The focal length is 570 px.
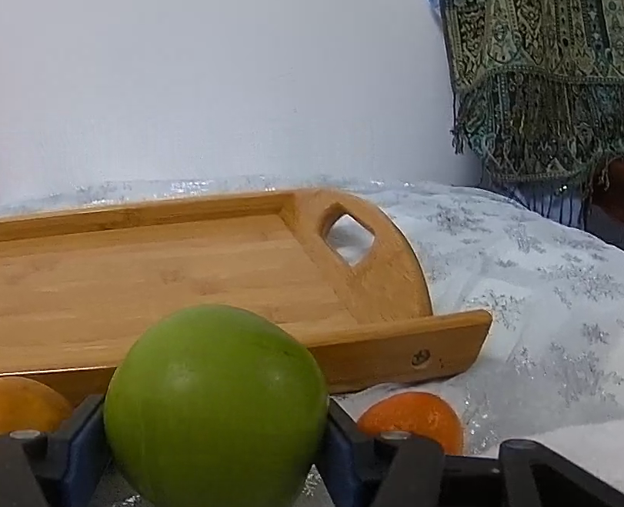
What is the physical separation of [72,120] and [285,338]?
2.288ft

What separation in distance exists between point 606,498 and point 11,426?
0.443ft

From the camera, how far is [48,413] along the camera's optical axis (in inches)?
5.48

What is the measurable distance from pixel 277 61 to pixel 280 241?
0.46 m

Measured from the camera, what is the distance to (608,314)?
284 millimetres

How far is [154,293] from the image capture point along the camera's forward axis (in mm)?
290

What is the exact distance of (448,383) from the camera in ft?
0.71

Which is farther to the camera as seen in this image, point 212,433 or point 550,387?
point 550,387

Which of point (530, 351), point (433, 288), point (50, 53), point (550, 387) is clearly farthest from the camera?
point (50, 53)

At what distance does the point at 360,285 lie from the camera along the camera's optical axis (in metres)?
0.27

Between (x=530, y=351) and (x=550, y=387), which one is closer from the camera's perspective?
(x=550, y=387)

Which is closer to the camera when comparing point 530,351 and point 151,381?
point 151,381

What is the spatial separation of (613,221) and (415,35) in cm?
37.4

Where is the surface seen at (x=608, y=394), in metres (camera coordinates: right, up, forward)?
(0.128, -0.057, 0.215)

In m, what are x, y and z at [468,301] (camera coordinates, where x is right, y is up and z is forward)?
(0.084, -0.025, 0.296)

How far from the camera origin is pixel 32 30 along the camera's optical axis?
66.6 cm

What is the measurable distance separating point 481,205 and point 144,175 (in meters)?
0.45

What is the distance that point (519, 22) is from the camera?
2.139 ft

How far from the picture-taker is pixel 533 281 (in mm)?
328

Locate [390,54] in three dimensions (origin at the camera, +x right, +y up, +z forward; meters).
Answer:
(0.118, 0.281, 0.777)

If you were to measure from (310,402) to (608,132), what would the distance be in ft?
2.46

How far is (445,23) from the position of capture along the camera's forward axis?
29.63 inches

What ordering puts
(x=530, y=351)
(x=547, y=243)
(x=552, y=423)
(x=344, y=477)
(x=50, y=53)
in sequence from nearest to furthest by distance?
1. (x=344, y=477)
2. (x=552, y=423)
3. (x=530, y=351)
4. (x=547, y=243)
5. (x=50, y=53)
